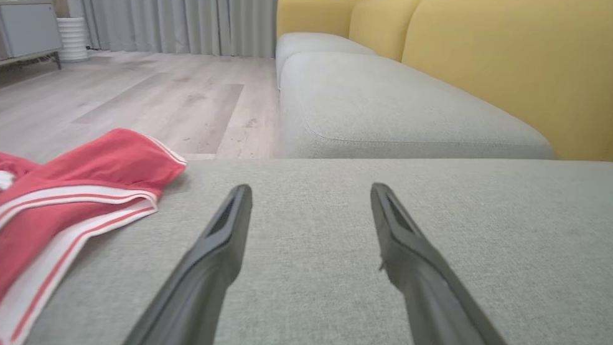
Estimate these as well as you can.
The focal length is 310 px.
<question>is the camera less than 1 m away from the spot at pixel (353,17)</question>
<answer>No.</answer>
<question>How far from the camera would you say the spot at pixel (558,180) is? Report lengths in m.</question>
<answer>0.36 m.</answer>
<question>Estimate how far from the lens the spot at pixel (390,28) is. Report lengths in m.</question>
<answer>1.67 m.</answer>
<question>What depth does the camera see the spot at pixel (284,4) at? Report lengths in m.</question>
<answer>2.55 m.</answer>
